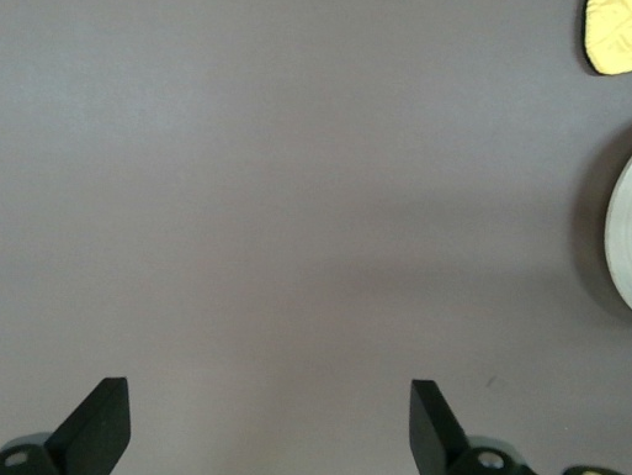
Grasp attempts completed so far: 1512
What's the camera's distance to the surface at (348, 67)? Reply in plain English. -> 56.8 cm from the camera.
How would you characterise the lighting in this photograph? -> The lighting is soft and somewhat dim, with diffuse shadows beside the objects.
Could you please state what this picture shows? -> The picture shows a mostly empty grey surface with two black gripper fingers at the bottom and a yellow item and a white rounded object partly visible at the right edge.
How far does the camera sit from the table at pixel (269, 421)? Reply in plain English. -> Roughly 64.8 cm from the viewpoint.
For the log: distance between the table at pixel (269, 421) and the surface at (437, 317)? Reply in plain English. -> My estimate is 26.6 cm.
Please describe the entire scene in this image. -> A plain grey surface fills most of the view, and two dark gripper fingers extend in from the bottom edge. At the right edge, part of a yellow item with a dark border and part of a round white object are visible. The middle of the surface is empty.
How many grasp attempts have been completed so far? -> 1512 grasp attempts
